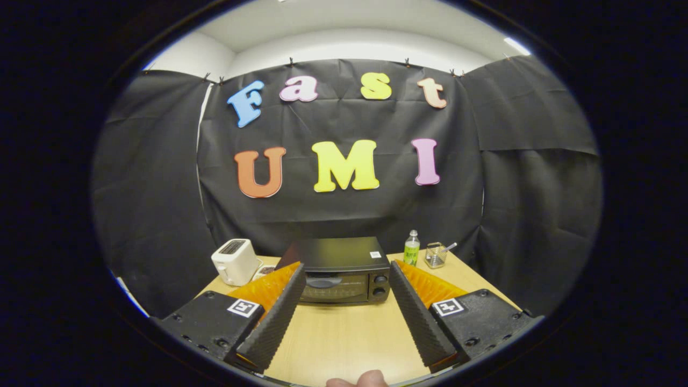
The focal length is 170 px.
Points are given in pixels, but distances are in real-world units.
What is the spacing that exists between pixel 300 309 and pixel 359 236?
0.554 meters

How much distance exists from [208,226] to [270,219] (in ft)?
1.560

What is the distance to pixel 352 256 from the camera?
0.497 m

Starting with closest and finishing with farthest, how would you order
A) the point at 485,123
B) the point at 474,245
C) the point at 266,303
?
the point at 266,303 < the point at 485,123 < the point at 474,245

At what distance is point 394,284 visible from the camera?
4.81 inches

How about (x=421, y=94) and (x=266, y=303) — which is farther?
(x=421, y=94)

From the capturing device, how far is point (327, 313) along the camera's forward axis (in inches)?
16.68

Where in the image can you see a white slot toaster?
[235,261]

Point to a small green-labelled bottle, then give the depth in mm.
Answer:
(411, 248), 614 mm

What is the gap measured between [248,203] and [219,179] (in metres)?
0.262

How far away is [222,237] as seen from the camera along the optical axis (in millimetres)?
841

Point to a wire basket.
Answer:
[435, 255]

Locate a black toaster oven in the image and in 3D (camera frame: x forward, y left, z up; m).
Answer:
(342, 271), at (0.421, 0.017, -0.230)

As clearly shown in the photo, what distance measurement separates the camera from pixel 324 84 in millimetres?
828

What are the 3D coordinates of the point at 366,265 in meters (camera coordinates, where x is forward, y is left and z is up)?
(0.443, -0.050, -0.219)

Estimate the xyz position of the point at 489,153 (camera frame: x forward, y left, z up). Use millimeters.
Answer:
(774, -879, 308)

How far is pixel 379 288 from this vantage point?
1.417ft

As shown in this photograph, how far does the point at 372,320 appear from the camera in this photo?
382mm

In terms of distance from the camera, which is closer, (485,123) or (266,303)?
(266,303)

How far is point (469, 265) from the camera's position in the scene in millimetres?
957

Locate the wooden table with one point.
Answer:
[344,338]

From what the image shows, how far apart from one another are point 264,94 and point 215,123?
391 millimetres
